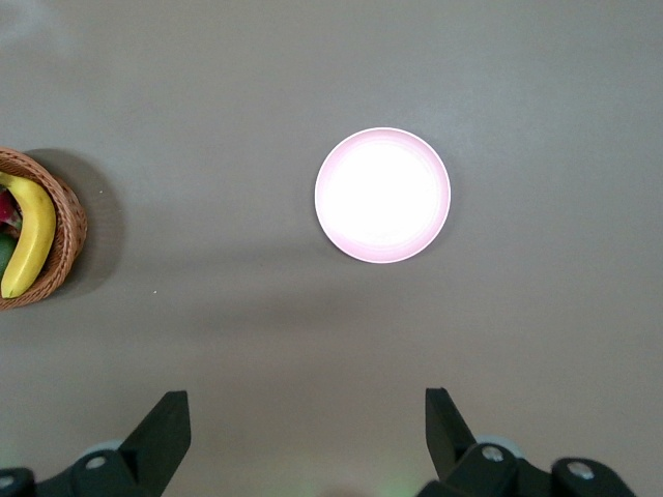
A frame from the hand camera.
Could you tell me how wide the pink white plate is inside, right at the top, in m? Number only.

0.178

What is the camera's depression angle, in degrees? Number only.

79

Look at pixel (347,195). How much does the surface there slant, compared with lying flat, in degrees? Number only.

2

